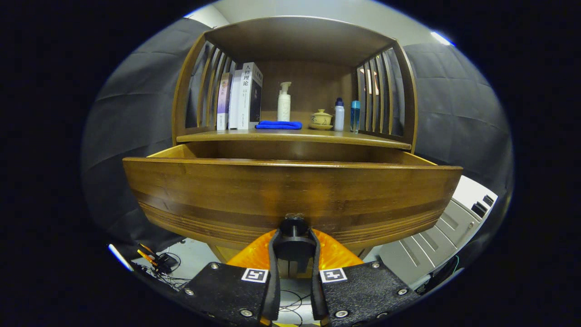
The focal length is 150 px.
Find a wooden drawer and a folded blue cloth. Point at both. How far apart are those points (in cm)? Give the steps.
Wooden drawer: pixel (290, 190), depth ≈ 13.0 cm
Folded blue cloth: pixel (278, 125), depth ≈ 43.6 cm
Difference in the image plane ≈ 18.3 cm
Depth difference = 43.6 − 13.0 = 30.6 cm
Straight-line distance = √(difference in the image plane² + depth difference²) = √(18.3² + 30.6²) = 35.7 cm
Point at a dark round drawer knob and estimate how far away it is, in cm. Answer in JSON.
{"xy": [293, 225], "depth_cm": 13.0}
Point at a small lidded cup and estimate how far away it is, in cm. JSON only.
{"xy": [321, 119], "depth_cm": 45.6}
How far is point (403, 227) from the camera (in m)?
0.150
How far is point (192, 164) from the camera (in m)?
0.121
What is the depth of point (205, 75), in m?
0.276
